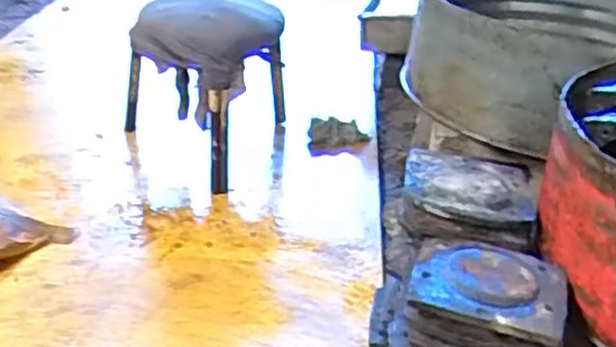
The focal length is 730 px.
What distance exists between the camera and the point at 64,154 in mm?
1409

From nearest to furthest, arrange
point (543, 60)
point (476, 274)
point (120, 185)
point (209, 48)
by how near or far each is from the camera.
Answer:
point (476, 274) < point (543, 60) < point (209, 48) < point (120, 185)

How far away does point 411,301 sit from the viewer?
2.464 feet

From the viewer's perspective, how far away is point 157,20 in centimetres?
122.6

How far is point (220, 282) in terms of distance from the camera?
1138mm

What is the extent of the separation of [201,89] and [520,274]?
67.2 cm

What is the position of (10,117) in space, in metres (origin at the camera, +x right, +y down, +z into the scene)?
(-0.621, -0.117, 1.514)

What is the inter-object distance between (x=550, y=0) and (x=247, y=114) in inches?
24.02

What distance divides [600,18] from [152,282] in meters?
0.911

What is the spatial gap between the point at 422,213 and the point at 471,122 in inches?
13.56

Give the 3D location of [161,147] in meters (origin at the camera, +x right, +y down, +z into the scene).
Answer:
(-0.288, -0.051, 1.429)

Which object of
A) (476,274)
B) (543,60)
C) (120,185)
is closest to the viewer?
(476,274)

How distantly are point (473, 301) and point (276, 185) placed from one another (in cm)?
69.3

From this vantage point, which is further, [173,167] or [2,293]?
[173,167]

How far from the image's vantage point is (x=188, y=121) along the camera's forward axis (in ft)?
4.411

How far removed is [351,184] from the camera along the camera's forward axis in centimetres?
147.3

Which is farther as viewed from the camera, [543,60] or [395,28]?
[395,28]

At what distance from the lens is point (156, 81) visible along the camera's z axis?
1.367 metres

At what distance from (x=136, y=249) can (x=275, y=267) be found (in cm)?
23.4

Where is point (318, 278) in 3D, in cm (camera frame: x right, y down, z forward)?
(1.6, 16.7, 115.8)

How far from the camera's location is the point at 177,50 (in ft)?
4.074

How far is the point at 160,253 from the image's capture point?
47.04 inches

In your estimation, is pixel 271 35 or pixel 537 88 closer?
pixel 537 88
